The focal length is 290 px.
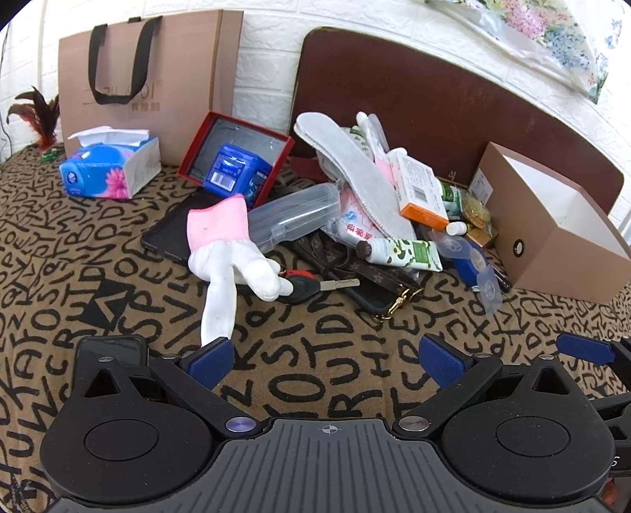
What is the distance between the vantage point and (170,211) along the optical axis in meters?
0.312

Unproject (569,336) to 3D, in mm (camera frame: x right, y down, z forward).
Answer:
(197, 56, 174)

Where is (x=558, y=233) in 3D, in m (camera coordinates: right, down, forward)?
(0.292, -0.044, 0.287)

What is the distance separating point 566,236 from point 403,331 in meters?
0.258

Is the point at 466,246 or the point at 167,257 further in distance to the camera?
the point at 466,246

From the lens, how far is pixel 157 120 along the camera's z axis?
0.347 meters

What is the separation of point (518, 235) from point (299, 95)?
0.420 meters

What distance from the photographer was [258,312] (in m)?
0.258

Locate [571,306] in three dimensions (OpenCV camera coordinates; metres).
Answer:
(0.404, 0.064, 0.361)

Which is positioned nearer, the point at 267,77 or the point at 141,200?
the point at 141,200

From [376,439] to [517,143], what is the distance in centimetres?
62.1

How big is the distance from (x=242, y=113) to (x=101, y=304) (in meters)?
0.411

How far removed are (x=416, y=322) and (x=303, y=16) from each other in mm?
491

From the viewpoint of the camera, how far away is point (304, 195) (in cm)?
30.0

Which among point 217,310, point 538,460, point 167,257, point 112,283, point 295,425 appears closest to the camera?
point 538,460

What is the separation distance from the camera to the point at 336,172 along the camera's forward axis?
36.5 cm

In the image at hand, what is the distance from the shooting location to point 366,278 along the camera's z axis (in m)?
0.296

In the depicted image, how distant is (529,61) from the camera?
35.0 cm

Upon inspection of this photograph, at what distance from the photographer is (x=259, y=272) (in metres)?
0.226

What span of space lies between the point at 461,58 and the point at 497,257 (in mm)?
362

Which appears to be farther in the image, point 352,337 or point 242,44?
point 242,44

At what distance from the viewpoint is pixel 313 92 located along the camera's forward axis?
1.442 ft

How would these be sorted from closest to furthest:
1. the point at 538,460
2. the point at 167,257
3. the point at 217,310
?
the point at 538,460 < the point at 217,310 < the point at 167,257
